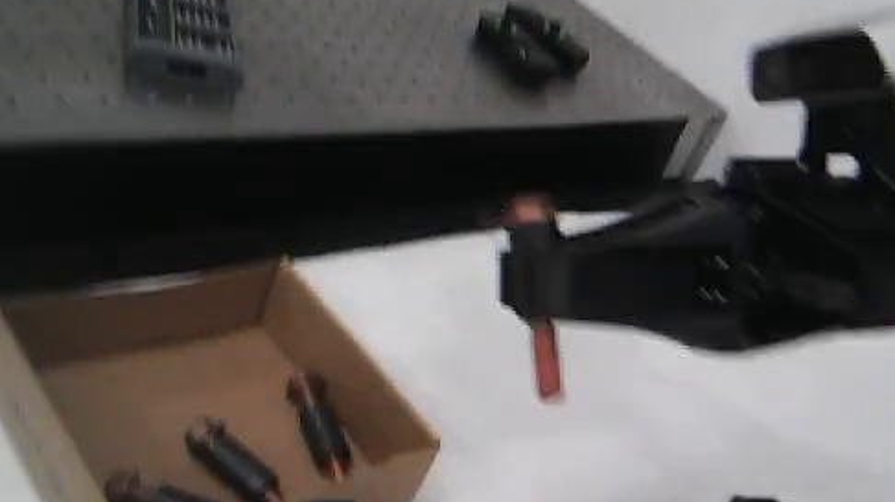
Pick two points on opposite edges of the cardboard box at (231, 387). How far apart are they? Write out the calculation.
Real span ≈ 15.3 cm
Edge pixels: (32, 474), (351, 336)
Span in pixels = √((351 - 32)² + (474 - 336)²) = 348 px
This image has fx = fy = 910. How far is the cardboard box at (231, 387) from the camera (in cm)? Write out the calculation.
Depth = focal length · real span / span in pixels = 910 · 15.3 / 348 = 40.0 cm
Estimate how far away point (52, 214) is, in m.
0.517
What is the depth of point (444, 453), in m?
0.497
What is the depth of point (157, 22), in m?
0.587
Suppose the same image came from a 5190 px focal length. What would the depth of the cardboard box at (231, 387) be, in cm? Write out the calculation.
Depth = focal length · real span / span in pixels = 5190 · 15.3 / 348 = 228.2 cm
